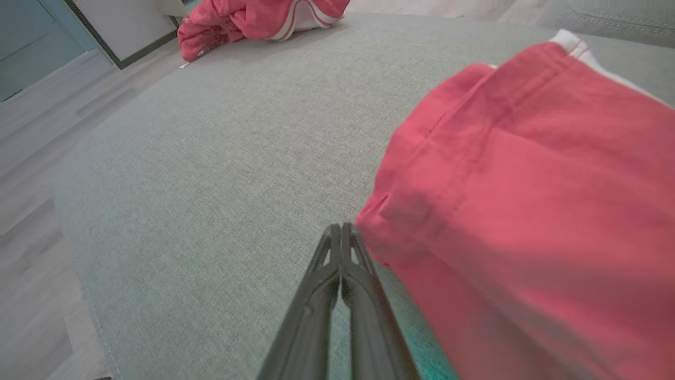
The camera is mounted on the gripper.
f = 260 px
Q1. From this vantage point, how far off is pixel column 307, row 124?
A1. 213mm.

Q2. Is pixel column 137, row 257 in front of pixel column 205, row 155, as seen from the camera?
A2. Yes

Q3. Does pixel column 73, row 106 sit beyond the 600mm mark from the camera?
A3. Yes

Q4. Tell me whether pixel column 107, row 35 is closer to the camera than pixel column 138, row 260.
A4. No

